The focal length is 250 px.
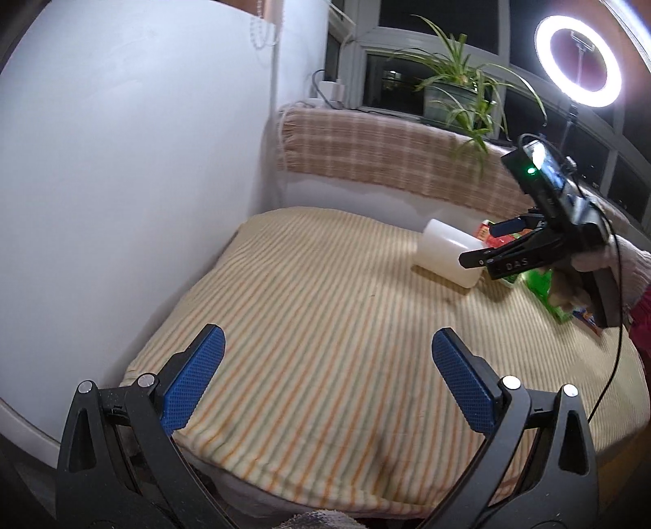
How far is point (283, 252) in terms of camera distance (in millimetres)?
356

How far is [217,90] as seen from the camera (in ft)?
0.936

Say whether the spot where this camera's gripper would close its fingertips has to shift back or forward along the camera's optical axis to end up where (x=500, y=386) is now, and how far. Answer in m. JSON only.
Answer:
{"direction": "back", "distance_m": 0.070}

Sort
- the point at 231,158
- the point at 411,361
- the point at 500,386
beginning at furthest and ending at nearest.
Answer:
the point at 231,158
the point at 411,361
the point at 500,386

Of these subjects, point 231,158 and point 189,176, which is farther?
point 231,158

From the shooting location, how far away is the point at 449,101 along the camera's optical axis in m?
0.422

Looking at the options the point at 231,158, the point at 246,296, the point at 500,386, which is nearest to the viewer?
the point at 500,386

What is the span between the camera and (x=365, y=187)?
1.577ft

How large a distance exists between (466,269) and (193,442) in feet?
1.161

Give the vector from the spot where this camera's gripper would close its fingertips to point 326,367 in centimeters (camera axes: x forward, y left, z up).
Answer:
(8.2, -0.1, -6.6)

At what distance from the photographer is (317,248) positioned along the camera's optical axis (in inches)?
14.70

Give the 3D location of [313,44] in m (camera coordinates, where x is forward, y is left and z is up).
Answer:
(0.486, 0.033, 0.566)

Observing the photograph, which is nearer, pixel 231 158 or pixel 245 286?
pixel 245 286

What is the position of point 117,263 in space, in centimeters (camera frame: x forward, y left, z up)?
(21.1, 23.5, -0.7)

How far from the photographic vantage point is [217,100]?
11.55 inches

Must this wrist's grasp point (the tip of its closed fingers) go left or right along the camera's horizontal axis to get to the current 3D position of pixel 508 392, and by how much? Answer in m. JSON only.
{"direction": "right", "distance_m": 0.059}

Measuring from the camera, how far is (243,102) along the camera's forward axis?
1.161ft

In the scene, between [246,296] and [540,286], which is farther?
[540,286]

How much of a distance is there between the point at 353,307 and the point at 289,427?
0.498 ft

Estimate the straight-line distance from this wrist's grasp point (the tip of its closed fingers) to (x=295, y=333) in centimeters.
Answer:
12.3

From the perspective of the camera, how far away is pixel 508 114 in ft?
2.673

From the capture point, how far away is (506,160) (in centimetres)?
16.1

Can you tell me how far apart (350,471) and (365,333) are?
14.2 centimetres

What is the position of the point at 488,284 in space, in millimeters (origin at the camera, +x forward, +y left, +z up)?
(333, -257, -43)

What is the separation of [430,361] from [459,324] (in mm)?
74

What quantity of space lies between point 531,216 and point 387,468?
29.6 centimetres

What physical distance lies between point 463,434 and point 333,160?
478 mm
